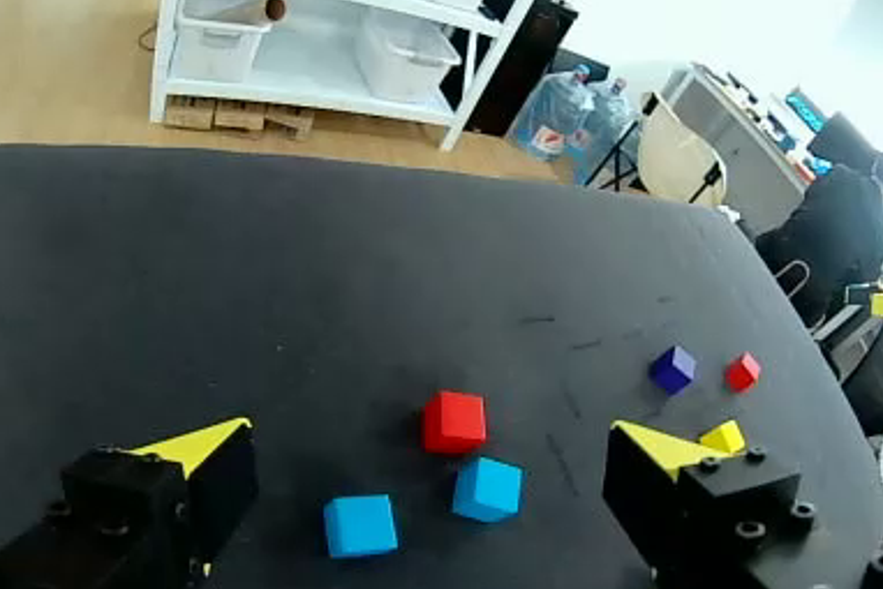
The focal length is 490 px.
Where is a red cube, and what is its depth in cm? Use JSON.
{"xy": [456, 430], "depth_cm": 27.7}
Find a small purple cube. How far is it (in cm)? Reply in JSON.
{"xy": [671, 368], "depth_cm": 40.6}
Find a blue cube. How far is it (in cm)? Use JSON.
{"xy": [486, 495], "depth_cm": 25.3}
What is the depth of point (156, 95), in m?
1.37
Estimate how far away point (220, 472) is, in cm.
8.6
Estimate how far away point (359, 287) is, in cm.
36.0
